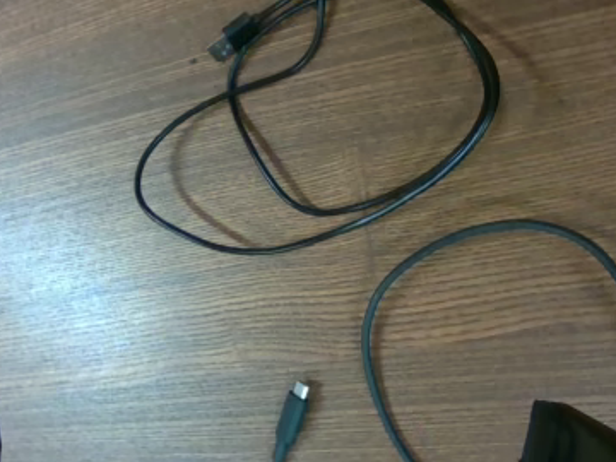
Question: Give the horizontal offset in the image from the fingertips to the small plug seen at (225, 43). (in centimeters) No need to be exact. Write numbers in words.
Answer: left: three centimetres

Question: How far ahead of the fingertips, along the approach axis, is the small plug seen at (225, 43)? (in centimeters) No need to be exact. Write numbers in words.
Answer: twenty-four centimetres

Question: I'm the arm. In my wrist camera, how far is the small plug seen at (225, 43) above or below where I'm pointing? (in centimeters) No need to be exact. Write numbers in words.
Answer: up: four centimetres

